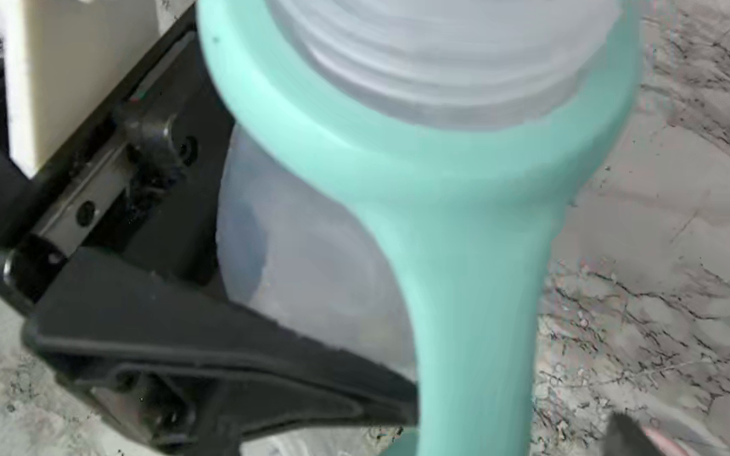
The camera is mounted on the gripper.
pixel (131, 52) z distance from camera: 0.16 meters.
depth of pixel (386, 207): 0.07 meters.
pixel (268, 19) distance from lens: 0.07 meters.
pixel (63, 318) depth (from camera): 0.13 meters.
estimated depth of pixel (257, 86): 0.07 meters.
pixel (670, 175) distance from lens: 0.40 meters.
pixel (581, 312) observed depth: 0.38 meters.
